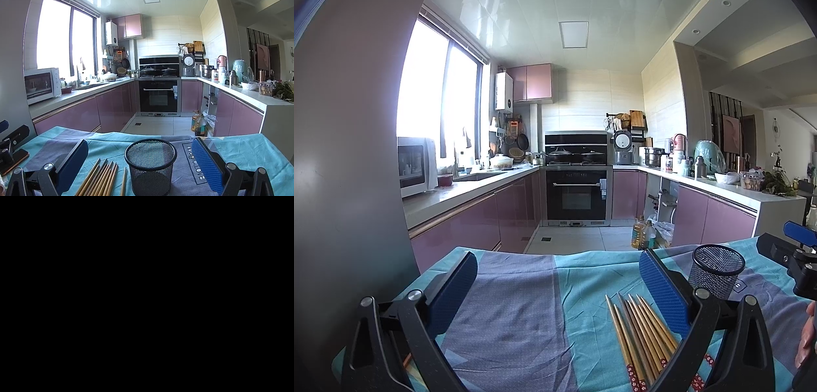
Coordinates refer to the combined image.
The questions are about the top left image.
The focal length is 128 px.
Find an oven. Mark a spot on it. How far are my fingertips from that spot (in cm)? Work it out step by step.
Where the fingertips would meet: pixel (140, 140), depth ≈ 12.9 cm
Oven: pixel (158, 96), depth ≈ 242.0 cm
Forward = object depth − fingertip depth = 242.0 − 12.9 = 229.1 cm
Right of the fingertips ≈ 36.0 cm
Down from the fingertips ≈ -20.7 cm
Distance = √(forward² + right² + down²) = √(229.1² + 36.0² + (-20.7)²) = 232.8 cm
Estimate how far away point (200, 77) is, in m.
2.110
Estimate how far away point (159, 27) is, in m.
2.485
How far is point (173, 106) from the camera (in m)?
2.411
